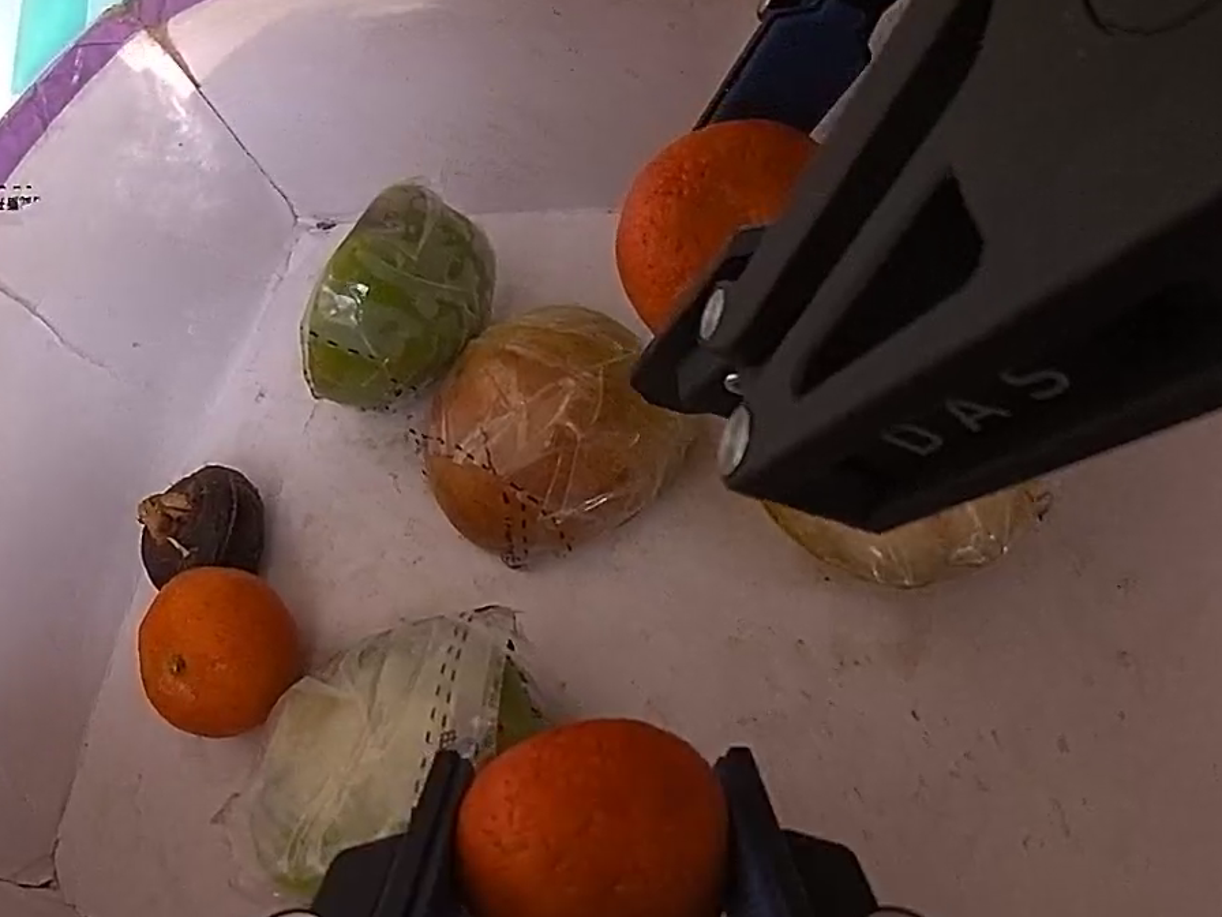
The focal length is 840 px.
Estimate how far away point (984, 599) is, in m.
0.163
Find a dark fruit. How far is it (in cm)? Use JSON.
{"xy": [206, 519], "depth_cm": 20.0}
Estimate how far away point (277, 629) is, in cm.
18.5
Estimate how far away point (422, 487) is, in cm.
21.2
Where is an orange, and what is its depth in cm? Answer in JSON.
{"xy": [593, 833], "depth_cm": 9.3}
